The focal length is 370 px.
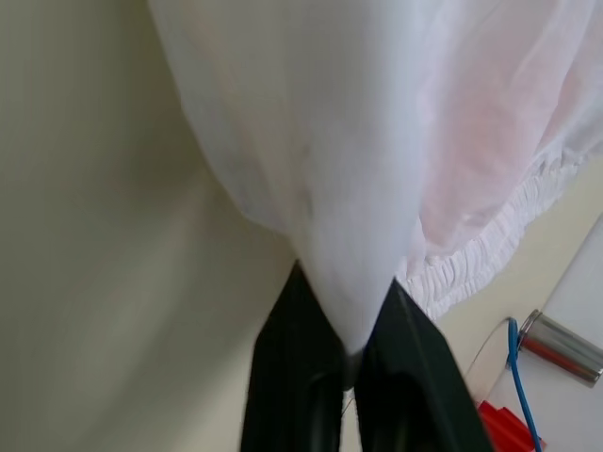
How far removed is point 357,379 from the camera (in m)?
0.064

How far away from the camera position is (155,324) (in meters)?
0.082

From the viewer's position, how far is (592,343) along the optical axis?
1.475ft

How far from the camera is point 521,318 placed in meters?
0.457

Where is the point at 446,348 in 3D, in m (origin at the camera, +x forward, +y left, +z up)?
(0.065, -0.026, -0.022)

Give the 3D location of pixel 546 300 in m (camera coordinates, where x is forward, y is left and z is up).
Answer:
(0.524, -0.357, -0.109)

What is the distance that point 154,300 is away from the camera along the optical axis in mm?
80

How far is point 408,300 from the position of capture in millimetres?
68

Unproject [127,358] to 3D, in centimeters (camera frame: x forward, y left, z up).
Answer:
(8.1, 3.8, -3.0)

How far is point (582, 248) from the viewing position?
1.722ft

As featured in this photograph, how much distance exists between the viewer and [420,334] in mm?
63

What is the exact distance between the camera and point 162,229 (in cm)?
7.4
